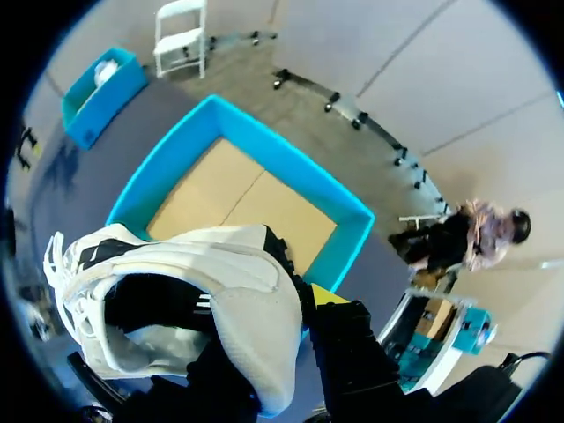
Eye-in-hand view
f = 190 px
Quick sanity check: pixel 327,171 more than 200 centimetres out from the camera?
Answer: No
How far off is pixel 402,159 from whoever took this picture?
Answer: ~145.9 centimetres
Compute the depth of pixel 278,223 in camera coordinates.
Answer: ~39.9 centimetres
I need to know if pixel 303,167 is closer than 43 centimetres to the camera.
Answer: Yes
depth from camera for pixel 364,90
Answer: ~117.4 centimetres
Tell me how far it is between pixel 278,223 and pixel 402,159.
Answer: ~158.3 centimetres
